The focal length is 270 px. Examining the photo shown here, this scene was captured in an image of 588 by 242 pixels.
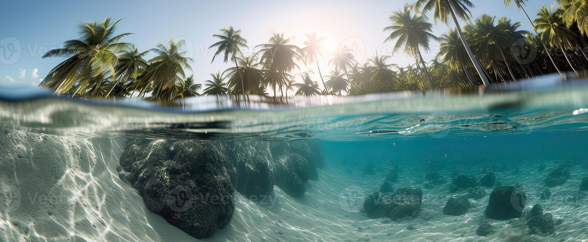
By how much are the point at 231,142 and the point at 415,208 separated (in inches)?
443

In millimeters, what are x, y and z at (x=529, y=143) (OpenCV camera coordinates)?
(43442, 4213, 47888)

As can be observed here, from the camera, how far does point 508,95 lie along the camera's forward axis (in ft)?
25.4

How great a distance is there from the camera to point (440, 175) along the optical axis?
99.6 feet

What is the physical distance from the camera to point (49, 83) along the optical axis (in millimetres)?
19253

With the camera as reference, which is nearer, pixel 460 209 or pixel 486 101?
pixel 486 101

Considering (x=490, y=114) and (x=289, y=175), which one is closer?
(x=490, y=114)

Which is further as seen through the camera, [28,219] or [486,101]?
[486,101]

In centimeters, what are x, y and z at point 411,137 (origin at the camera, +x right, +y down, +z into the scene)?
(943, 131, 2121)

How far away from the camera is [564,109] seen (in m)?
9.54

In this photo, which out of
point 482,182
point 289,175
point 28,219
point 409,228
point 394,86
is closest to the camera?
point 28,219

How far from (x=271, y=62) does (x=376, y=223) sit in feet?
85.3

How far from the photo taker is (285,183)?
17532mm

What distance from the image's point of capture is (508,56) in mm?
34183

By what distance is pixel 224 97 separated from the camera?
7.67 metres

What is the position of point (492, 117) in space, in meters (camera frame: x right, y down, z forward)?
(8.40, -0.16, 11.02)

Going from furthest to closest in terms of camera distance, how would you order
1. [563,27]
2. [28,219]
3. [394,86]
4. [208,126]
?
1. [394,86]
2. [563,27]
3. [208,126]
4. [28,219]

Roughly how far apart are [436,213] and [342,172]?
4951 centimetres

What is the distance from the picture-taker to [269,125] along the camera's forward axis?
1064 centimetres

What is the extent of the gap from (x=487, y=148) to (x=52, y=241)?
84856 millimetres

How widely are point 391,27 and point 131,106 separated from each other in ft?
108

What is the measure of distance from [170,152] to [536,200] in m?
28.1

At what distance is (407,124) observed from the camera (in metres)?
12.9
